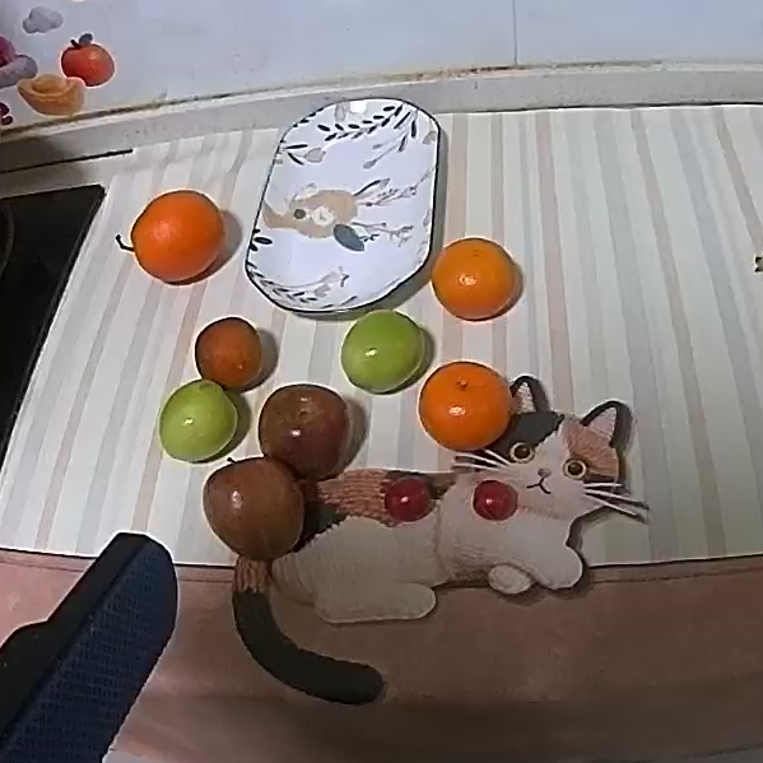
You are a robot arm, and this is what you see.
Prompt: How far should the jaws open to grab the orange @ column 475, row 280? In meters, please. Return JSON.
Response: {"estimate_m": 0.066}

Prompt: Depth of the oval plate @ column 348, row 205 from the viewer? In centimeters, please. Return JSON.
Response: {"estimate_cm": 70.0}

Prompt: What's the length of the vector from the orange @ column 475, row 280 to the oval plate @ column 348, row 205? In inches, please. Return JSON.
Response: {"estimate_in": 6.5}

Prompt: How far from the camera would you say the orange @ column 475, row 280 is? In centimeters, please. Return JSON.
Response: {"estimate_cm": 60.8}

